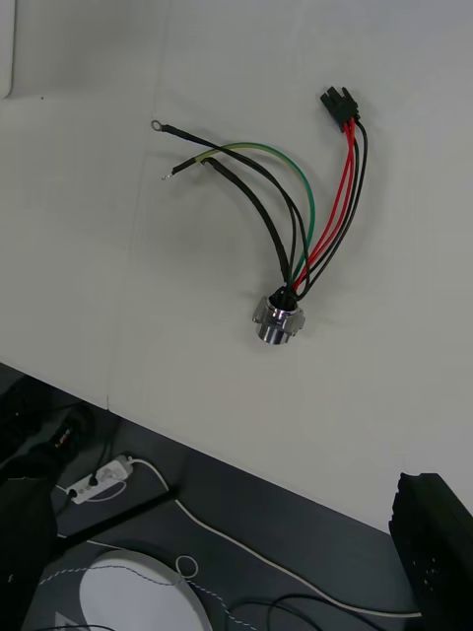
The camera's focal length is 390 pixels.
In camera coordinates, the socket near <279, 322> has a depth of 0.9 ft.
In the depth comparison of the spot at pixel <82, 618> and the spot at pixel <294, 548>, the closer one is the spot at pixel <294, 548>.
The spot at pixel <438, 68> sits 0.7 ft from the camera.
The socket near <279, 322> and the spot at pixel <228, 592> sit about 4.6 ft from each other.
Along the camera's viewing axis, the spot at pixel <316, 523> is 3.7 ft out.
From the spot at pixel <316, 523> to the spot at pixel <294, 548> it is 0.4 ft.
The distance from the camera to the spot at pixel <188, 461> is 4.1 ft.
